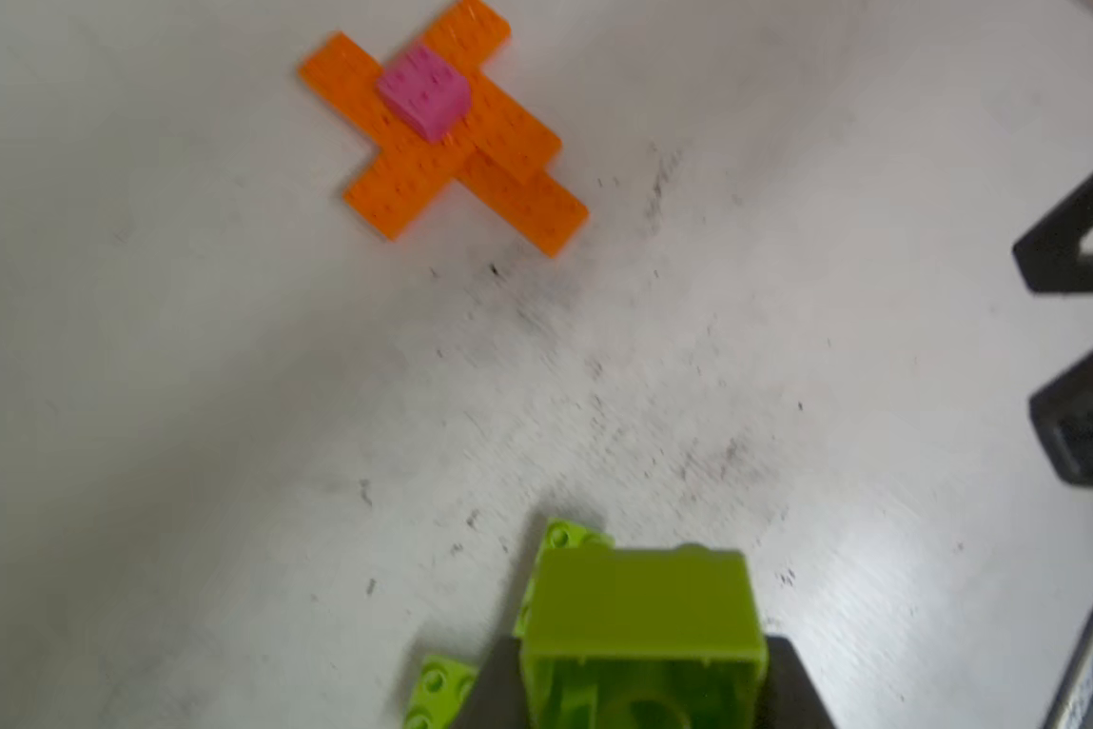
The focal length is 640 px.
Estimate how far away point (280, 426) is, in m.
0.30
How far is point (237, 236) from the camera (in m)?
0.32
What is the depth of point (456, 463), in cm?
30.4
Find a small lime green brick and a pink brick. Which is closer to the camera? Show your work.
Small lime green brick: pixel (642, 655), depth ≈ 8.3 cm
Pink brick: pixel (420, 84), depth ≈ 31.1 cm
Depths: 8.3 < 31.1
Answer: small lime green brick
